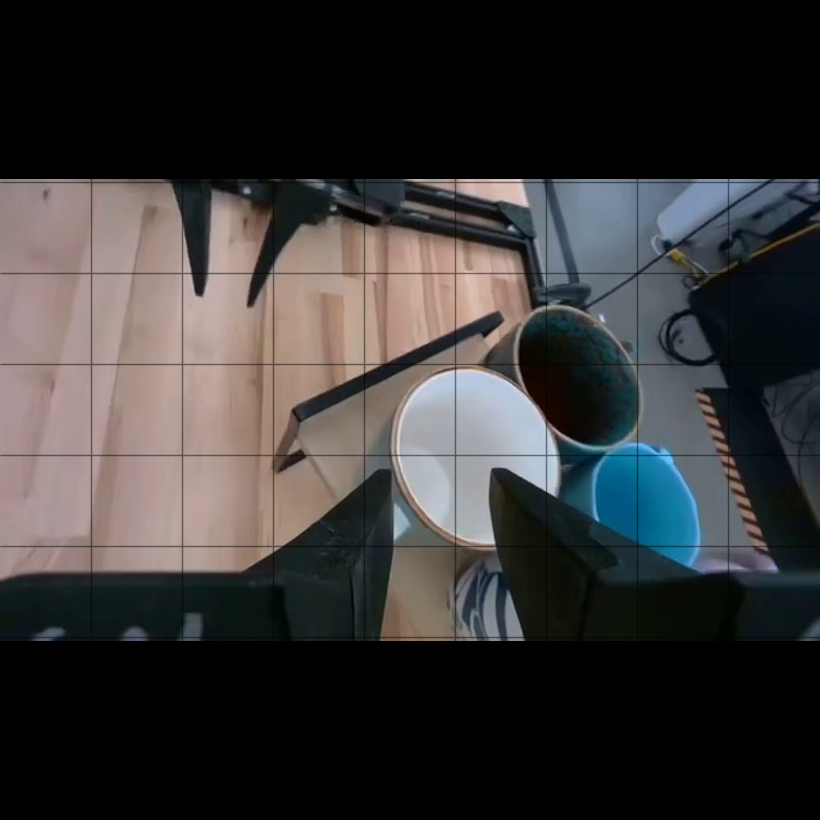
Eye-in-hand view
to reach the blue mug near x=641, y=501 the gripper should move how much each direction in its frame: To get to the blue mug near x=641, y=501: 15.8 centimeters right, 10.9 centimeters down and 16.1 centimeters forward.
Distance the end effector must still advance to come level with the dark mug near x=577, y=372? The dark mug near x=577, y=372: 19.5 centimeters.
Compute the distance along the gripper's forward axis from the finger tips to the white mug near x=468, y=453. About 9.8 centimeters.
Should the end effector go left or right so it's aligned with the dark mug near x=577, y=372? Going by the photo, right.
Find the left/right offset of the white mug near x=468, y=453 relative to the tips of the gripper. Looks like 2.1 centimeters right.
